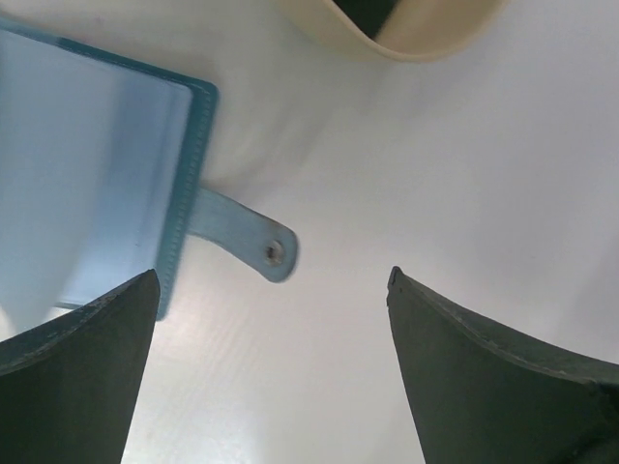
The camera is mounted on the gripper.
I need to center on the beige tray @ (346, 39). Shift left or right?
right
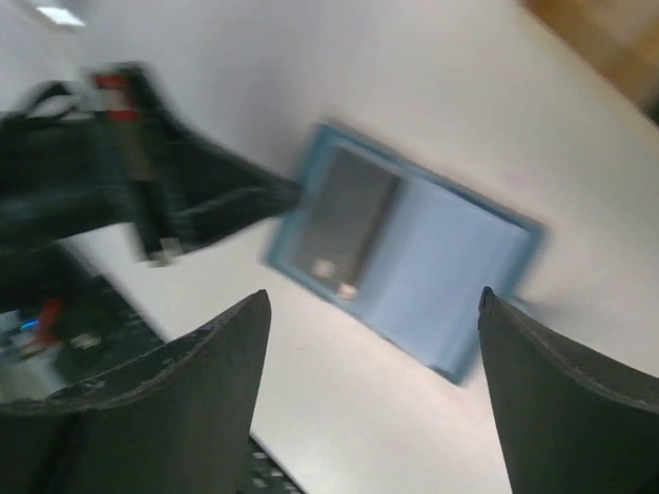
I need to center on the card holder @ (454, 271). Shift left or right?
right
